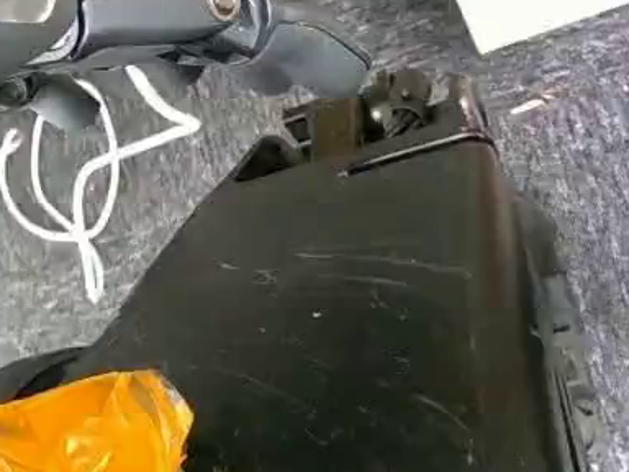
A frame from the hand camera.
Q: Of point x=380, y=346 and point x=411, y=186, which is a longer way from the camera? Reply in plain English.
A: Point x=411, y=186 is further away.
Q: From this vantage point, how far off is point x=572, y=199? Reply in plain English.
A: It's roughly 66.3 cm from the lens.
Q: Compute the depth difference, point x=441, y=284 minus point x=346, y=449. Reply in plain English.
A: Just about 2.7 cm.
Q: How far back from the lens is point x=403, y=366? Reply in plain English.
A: That's 12.1 cm.
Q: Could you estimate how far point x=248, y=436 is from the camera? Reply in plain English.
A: Close to 12.0 cm.
